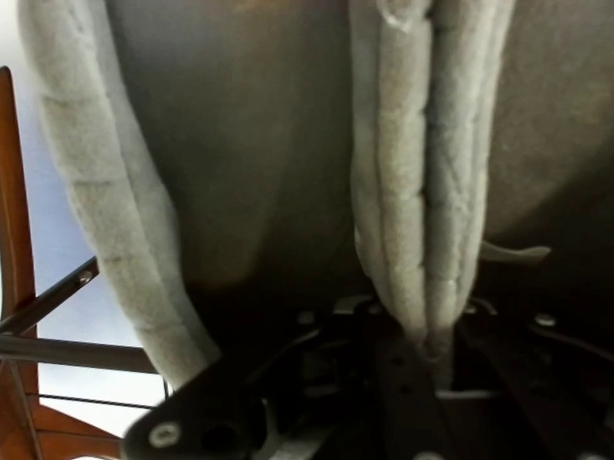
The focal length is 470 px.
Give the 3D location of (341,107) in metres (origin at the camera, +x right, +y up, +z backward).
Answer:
(0.009, 0.032, -0.124)

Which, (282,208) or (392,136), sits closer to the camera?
(392,136)

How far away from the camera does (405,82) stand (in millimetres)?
96

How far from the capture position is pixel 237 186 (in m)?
0.137

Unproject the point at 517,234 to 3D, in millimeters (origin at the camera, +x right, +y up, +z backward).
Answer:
(63, -1, -140)

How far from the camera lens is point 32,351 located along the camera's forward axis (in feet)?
0.968

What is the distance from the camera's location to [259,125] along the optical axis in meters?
0.129

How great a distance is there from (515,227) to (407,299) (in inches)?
1.91

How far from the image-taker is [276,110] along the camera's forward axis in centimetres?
12.7

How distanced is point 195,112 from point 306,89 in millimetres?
31

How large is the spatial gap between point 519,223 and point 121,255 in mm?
111

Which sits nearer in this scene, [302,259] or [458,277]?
[458,277]

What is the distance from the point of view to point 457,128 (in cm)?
9.8

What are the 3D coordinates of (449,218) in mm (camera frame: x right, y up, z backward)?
(32, 3, -106)

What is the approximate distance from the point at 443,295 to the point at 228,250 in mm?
68

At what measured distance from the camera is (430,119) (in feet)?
0.329

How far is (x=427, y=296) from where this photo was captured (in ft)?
0.378

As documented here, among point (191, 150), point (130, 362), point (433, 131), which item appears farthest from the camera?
point (130, 362)

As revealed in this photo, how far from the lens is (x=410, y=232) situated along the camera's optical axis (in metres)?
0.108

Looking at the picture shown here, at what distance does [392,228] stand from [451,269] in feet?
0.057

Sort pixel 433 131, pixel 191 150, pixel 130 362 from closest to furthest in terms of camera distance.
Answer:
1. pixel 433 131
2. pixel 191 150
3. pixel 130 362

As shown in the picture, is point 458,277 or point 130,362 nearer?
point 458,277

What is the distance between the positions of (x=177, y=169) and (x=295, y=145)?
0.035 meters
